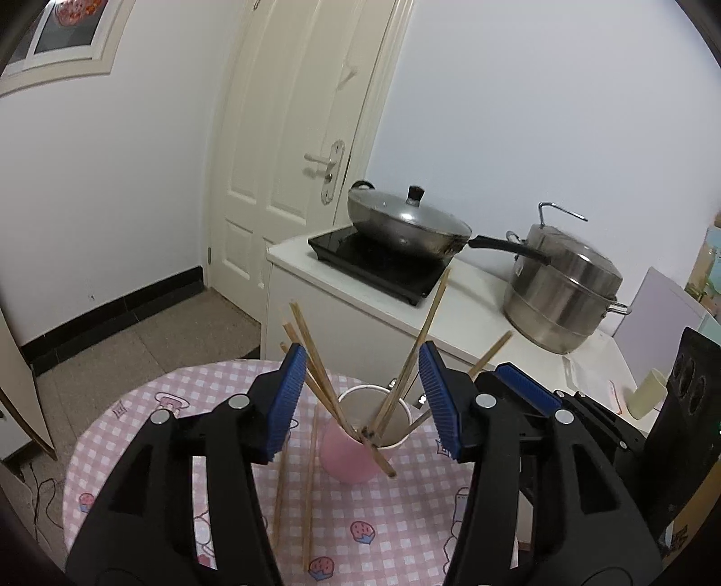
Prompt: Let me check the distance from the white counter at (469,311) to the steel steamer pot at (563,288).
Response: 220 millimeters

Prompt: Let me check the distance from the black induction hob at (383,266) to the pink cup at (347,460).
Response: 406 millimeters

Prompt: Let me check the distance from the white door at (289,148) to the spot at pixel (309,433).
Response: 1075 millimeters

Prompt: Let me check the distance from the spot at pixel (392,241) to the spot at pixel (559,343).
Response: 444 millimeters

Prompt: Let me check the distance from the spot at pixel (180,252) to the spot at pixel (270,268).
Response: 1214 millimeters

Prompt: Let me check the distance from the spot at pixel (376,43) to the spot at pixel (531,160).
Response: 677 millimeters

